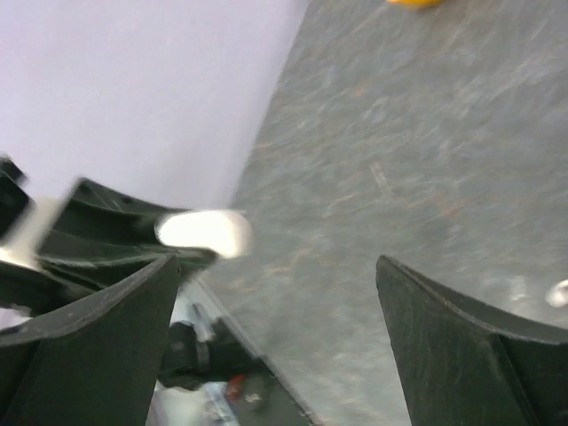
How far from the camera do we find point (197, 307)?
737 millimetres

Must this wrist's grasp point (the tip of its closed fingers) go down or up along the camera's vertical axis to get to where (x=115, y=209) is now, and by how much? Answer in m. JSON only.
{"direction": "up", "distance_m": 0.024}

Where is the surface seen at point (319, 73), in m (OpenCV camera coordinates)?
(0.067, -0.258, 0.636)

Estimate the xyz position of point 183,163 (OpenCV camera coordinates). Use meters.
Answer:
(-0.217, -0.109, 0.760)

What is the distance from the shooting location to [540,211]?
0.307 meters

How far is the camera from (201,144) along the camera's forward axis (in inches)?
30.22

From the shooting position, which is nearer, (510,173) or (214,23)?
(510,173)

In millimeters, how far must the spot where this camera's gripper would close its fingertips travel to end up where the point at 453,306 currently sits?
76

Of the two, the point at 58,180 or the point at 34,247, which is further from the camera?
the point at 58,180

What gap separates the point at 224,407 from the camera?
561mm

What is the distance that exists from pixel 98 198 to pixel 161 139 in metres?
0.490

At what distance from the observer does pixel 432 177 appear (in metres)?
0.400

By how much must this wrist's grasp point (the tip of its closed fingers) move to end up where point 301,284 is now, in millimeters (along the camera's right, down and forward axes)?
(30, 85, 371)

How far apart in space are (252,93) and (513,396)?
0.805m

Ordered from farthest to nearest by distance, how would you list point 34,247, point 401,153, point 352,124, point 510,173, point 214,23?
point 214,23 > point 352,124 > point 401,153 > point 510,173 > point 34,247

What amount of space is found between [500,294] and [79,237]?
0.358 m

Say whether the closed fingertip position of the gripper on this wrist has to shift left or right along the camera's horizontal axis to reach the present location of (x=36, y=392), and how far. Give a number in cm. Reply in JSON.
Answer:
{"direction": "left", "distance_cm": 4.2}

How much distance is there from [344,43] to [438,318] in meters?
0.609

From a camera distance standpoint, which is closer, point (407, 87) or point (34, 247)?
point (34, 247)

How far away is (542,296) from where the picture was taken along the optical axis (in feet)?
0.951

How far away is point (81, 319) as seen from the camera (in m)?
0.081

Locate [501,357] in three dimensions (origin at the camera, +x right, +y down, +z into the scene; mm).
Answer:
(41, 27, 64)

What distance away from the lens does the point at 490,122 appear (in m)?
0.365

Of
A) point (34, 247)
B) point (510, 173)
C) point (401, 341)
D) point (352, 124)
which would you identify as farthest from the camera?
point (352, 124)

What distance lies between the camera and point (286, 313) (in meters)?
0.529

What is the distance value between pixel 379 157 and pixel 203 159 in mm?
440

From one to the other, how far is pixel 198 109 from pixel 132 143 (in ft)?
0.506
